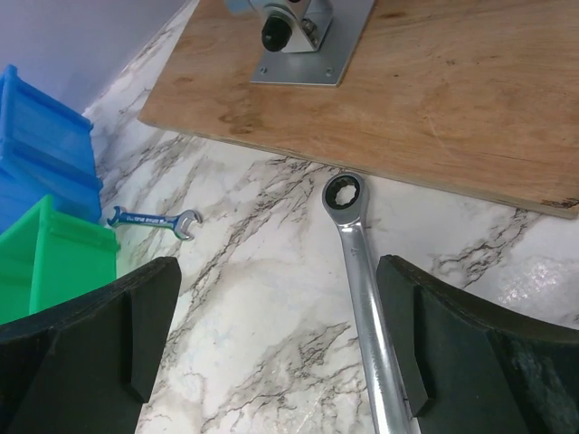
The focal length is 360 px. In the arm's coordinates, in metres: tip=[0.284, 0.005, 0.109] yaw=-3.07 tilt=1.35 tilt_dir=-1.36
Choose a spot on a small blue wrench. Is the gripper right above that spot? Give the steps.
Small blue wrench: pixel (177, 223)
Where the gripper would land: (362, 303)
Gap right in the picture ≈ -0.176 m
Gap up in the picture ≈ 0.096 m
Picture right, in the arm's axes = (cos(yaw), sin(yaw)) = (cos(-3.07), sin(-3.07)) = (-0.997, -0.072)
Picture up, in the arm's axes = (-sin(yaw), cos(yaw)) = (0.072, -0.997)
Move = gap right × picture right + gap up × picture up = -0.176 × (-0.997, -0.072) + 0.096 × (0.072, -0.997) = (0.182, -0.083) m
Goal = tip + move = (0.284, 0.005) + (0.182, -0.083) = (0.466, -0.078) m
Length of the move = √(0.182² + (-0.083)²) = 0.200 m
Lined up (within 0.02 m)? 0.200 ≥ 0.02, so no
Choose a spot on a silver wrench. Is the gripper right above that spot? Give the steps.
Silver wrench: pixel (391, 418)
Where the gripper would land: (362, 303)
Gap right in the picture ≈ 0.010 m
Gap up in the picture ≈ -0.062 m
Picture right, in the arm's axes = (cos(yaw), sin(yaw)) = (cos(-3.07), sin(-3.07)) = (-0.997, -0.072)
Picture up, in the arm's axes = (-sin(yaw), cos(yaw)) = (0.072, -0.997)
Move = gap right × picture right + gap up × picture up = 0.010 × (-0.997, -0.072) + (-0.062) × (0.072, -0.997) = (-0.014, 0.061) m
Goal = tip + move = (0.284, 0.005) + (-0.014, 0.061) = (0.270, 0.066) m
Length of the move = √((-0.014)² + 0.061²) = 0.063 m
Lined up (within 0.02 m)? 0.063 ≥ 0.02, so no
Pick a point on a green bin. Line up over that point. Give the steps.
Green bin: pixel (57, 257)
Where the gripper would land: (362, 303)
Gap right in the picture ≈ -0.257 m
Gap up in the picture ≈ 0.061 m
Picture right, in the arm's axes = (cos(yaw), sin(yaw)) = (cos(-3.07), sin(-3.07)) = (-0.997, -0.072)
Picture up, in the arm's axes = (-sin(yaw), cos(yaw)) = (0.072, -0.997)
Move = gap right × picture right + gap up × picture up = -0.257 × (-0.997, -0.072) + 0.061 × (0.072, -0.997) = (0.261, -0.042) m
Goal = tip + move = (0.284, 0.005) + (0.261, -0.042) = (0.545, -0.037) m
Length of the move = √(0.261² + (-0.042)²) = 0.264 m
Lined up before moving (within 0.02 m)? 0.264 ≥ 0.02, so no
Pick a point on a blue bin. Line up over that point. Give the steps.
Blue bin: pixel (47, 157)
Where the gripper would land: (362, 303)
Gap right in the picture ≈ -0.323 m
Gap up in the picture ≈ 0.188 m
Picture right, in the arm's axes = (cos(yaw), sin(yaw)) = (cos(-3.07), sin(-3.07)) = (-0.997, -0.072)
Picture up, in the arm's axes = (-sin(yaw), cos(yaw)) = (0.072, -0.997)
Move = gap right × picture right + gap up × picture up = -0.323 × (-0.997, -0.072) + 0.188 × (0.072, -0.997) = (0.336, -0.164) m
Goal = tip + move = (0.284, 0.005) + (0.336, -0.164) = (0.620, -0.159) m
Length of the move = √(0.336² + (-0.164)²) = 0.374 m
Lined up before moving (within 0.02 m)? 0.374 ≥ 0.02, so no
